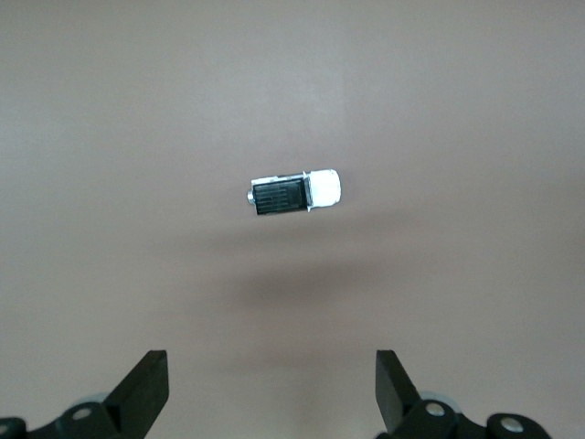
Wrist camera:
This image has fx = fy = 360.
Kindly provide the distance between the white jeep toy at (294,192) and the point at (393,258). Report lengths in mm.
186 mm
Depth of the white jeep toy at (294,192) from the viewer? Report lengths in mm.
497 mm
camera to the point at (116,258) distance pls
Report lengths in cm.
54.7 cm
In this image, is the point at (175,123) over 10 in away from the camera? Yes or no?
Yes
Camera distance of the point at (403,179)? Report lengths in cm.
52.0 cm
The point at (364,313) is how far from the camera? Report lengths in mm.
562 mm
